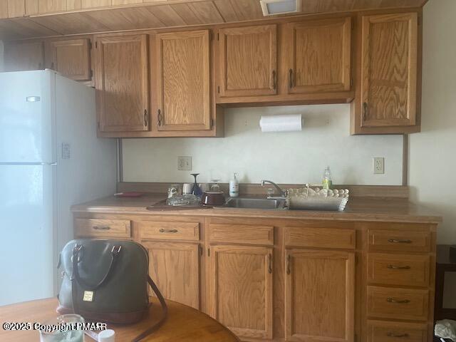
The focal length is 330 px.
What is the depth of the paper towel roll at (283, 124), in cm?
232.2
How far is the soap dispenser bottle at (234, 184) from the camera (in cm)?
243.8
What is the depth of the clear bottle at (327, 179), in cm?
234.0
